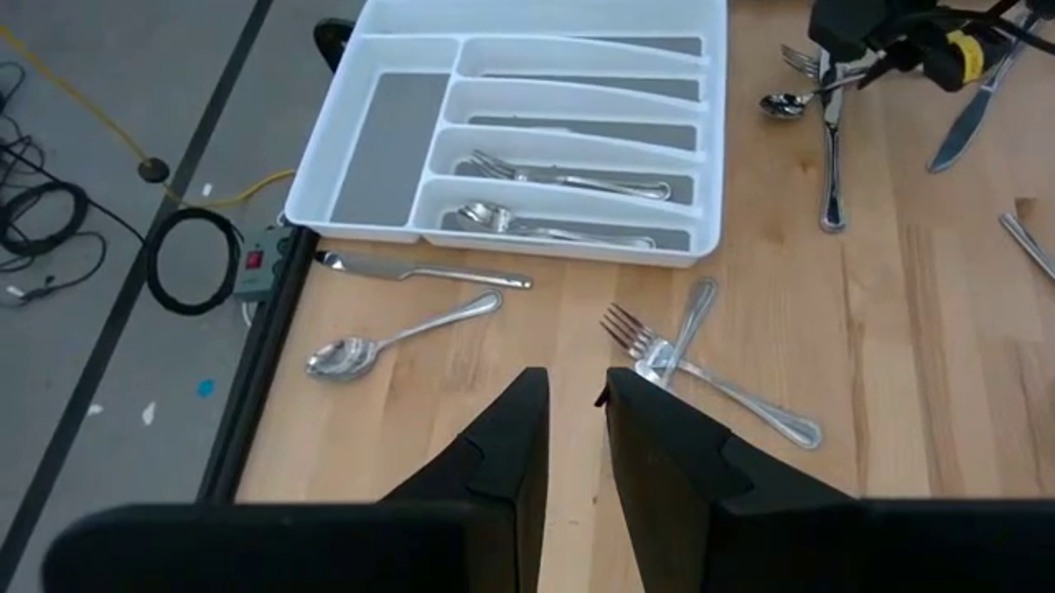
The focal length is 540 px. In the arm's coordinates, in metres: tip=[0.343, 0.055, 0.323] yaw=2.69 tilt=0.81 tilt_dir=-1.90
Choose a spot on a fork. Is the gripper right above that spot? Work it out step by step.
Fork: at (638, 340)
Going straight down, the gripper lands at: (605, 516)
Offset right in the image ≈ 0.036 m
Offset up in the image ≈ 0.136 m
Image right, in the arm's axes = (cos(yaw), sin(yaw)) = (cos(2.69), sin(2.69)) = (-0.900, 0.436)
Image up, in the arm's axes = (-sin(yaw), cos(yaw)) = (-0.436, -0.900)
Move = offset right × image right + offset up × image up = 0.036 × (-0.900, 0.436) + 0.136 × (-0.436, -0.900) = (-0.092, -0.107) m
Target = tip + move = (0.343, 0.055) + (-0.092, -0.107) = (0.251, -0.052) m
Length of the move = √((-0.092)² + (-0.107)²) = 0.141 m
Lined up (within 0.02 m)? 0.141 ≥ 0.02, so no
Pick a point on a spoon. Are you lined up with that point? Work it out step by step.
Spoon: at (342, 361)
Going straight down, the gripper lands at: (605, 516)
Offset right in the image ≈ -0.218 m
Offset up in the image ≈ 0.127 m
Image right, in the arm's axes = (cos(yaw), sin(yaw)) = (cos(2.69), sin(2.69)) = (-0.900, 0.436)
Image up, in the arm's axes = (-sin(yaw), cos(yaw)) = (-0.436, -0.900)
Move = offset right × image right + offset up × image up = -0.218 × (-0.900, 0.436) + 0.127 × (-0.436, -0.900) = (0.141, -0.209) m
Target = tip + move = (0.343, 0.055) + (0.141, -0.209) = (0.484, -0.154) m
Length of the move = √(0.141² + (-0.209)²) = 0.252 m
Lined up (within 0.02 m)? 0.252 ≥ 0.02, so no
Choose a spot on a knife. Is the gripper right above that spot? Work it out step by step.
Knife: at (375, 266)
Going straight down, the gripper lands at: (605, 516)
Offset right in the image ≈ -0.203 m
Offset up in the image ≈ 0.225 m
Image right, in the arm's axes = (cos(yaw), sin(yaw)) = (cos(2.69), sin(2.69)) = (-0.900, 0.436)
Image up, in the arm's axes = (-sin(yaw), cos(yaw)) = (-0.436, -0.900)
Move = offset right × image right + offset up × image up = -0.203 × (-0.900, 0.436) + 0.225 × (-0.436, -0.900) = (0.085, -0.291) m
Target = tip + move = (0.343, 0.055) + (0.085, -0.291) = (0.428, -0.236) m
Length of the move = √(0.085² + (-0.291)²) = 0.303 m
Lined up (within 0.02 m)? 0.303 ≥ 0.02, so no
